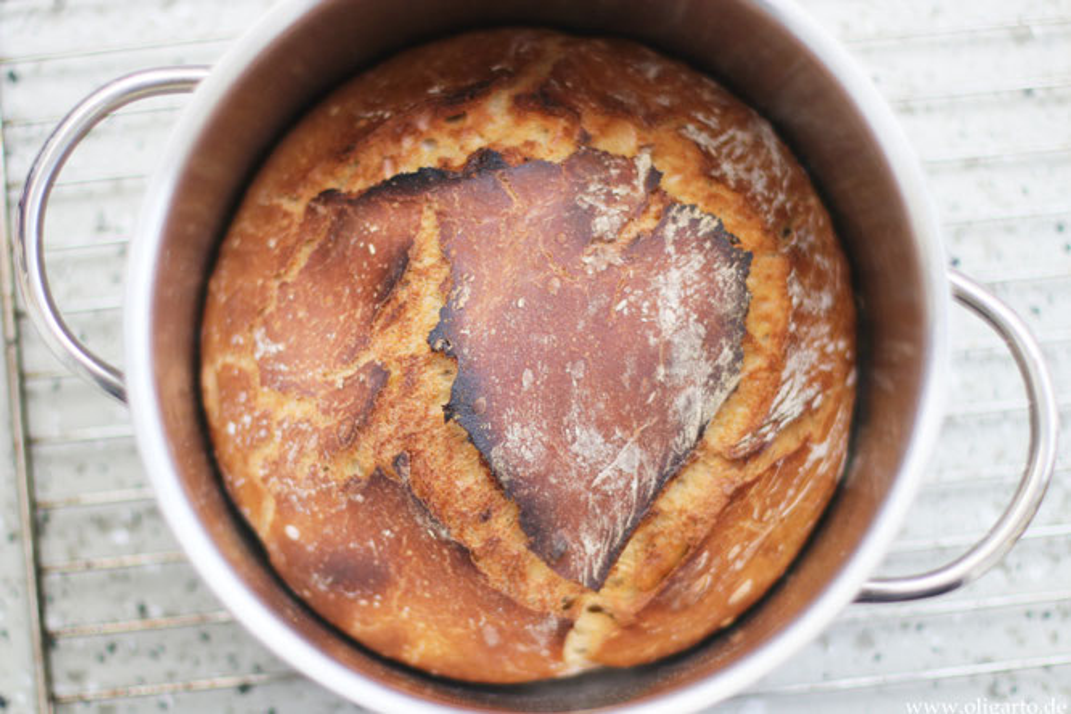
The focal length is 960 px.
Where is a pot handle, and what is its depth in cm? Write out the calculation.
Location: (41, 201)
Edge pixels: (47, 343), (111, 82)
Apparent span = sqrt((111 - 47)**2 + (343 - 82)**2) = 269 px
Real span ~ 8.3 cm
Distance from the camera = focal length * real span / apparent span = 960 * 8.3 / 269 = 29.6 cm
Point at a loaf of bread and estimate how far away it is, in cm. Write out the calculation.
Location: (529, 357)
Edge pixels: (235, 497), (828, 217)
Apparent span = sqrt((828 - 235)**2 + (497 - 217)**2) = 656 px
Real span ~ 20.3 cm
Distance from the camera = focal length * real span / apparent span = 960 * 20.3 / 656 = 29.7 cm
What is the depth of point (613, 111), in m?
0.303
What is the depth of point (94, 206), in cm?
39.4
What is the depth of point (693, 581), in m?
0.302
